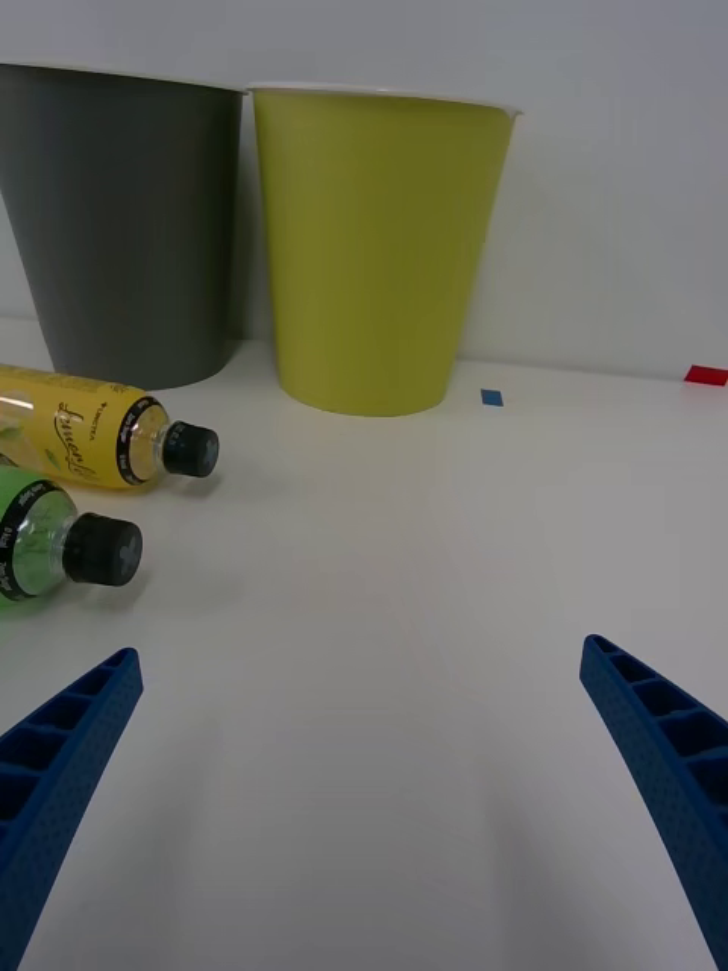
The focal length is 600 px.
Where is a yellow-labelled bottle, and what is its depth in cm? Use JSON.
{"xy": [82, 430], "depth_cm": 33.7}
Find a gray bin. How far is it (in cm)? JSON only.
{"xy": [122, 223], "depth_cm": 42.9}
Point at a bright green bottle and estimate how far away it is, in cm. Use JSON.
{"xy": [41, 537], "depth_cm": 25.8}
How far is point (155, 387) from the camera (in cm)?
52.0
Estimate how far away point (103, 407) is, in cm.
34.0
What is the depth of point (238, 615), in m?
0.288
